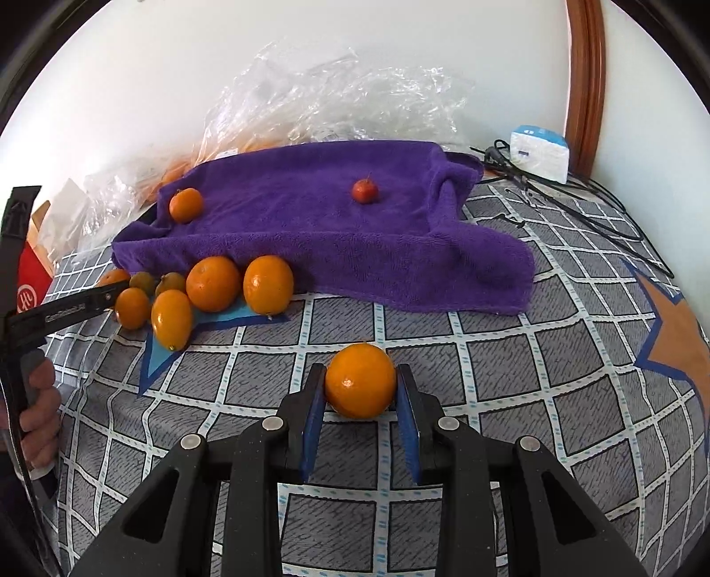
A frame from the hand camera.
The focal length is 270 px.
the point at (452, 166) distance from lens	0.191 m
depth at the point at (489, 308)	0.144 m
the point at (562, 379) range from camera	0.111 m
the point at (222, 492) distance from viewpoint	0.089 m
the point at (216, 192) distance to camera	0.302 m
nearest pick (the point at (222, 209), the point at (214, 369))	the point at (214, 369)
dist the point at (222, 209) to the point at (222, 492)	0.270 m
